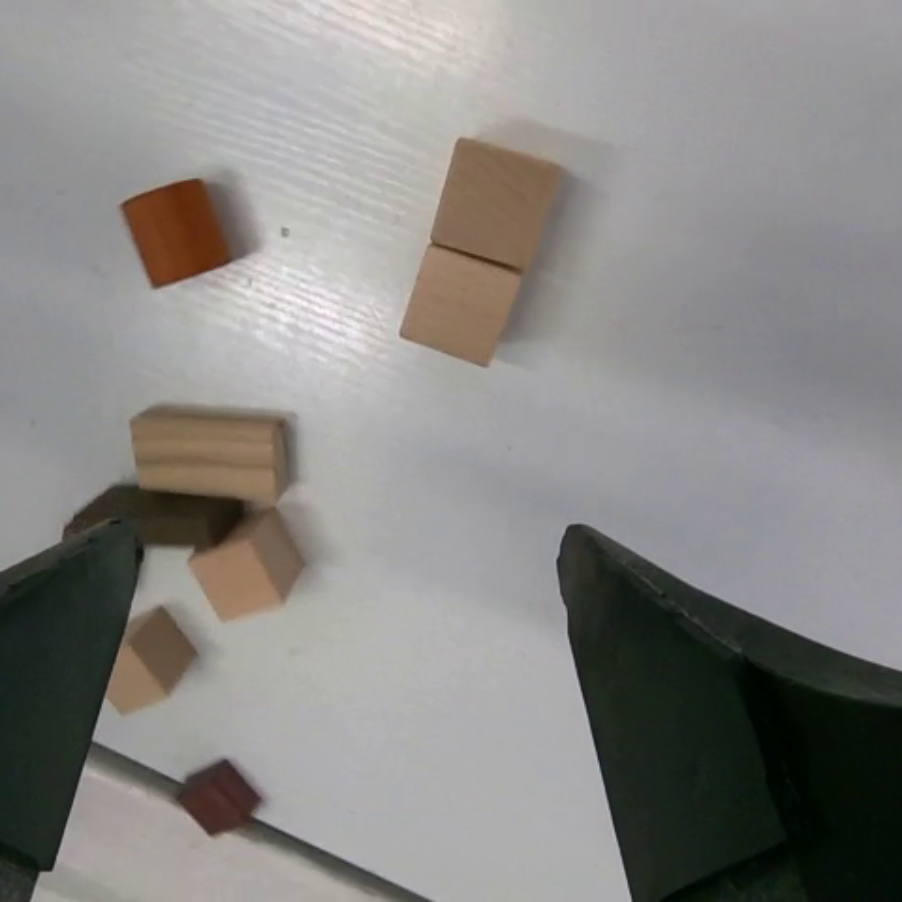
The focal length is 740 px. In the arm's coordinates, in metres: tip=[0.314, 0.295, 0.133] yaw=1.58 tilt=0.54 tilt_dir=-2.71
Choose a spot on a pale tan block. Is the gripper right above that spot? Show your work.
Pale tan block: pixel (459, 309)
Spot straight below the gripper: (444, 369)
Error right in the image ≈ 0.008 m
Error up in the image ≈ 0.028 m
Image right, in the arm's axes = (cos(yaw), sin(yaw)) = (cos(1.58), sin(1.58)) = (-0.009, 1.000)
Image up, in the arm's axes = (-sin(yaw), cos(yaw)) = (-1.000, -0.009)
Move = error right × image right + error up × image up = 0.008 × (-0.009, 1.000) + 0.028 × (-1.000, -0.009) = (-0.028, 0.008) m
Goal = tip + move = (0.314, 0.295) + (-0.028, 0.008) = (0.286, 0.303) m
Distance to move = √((-0.028)² + 0.008²) = 0.029 m
Lined up (within 0.02 m)? 0.029 ≥ 0.02, so no
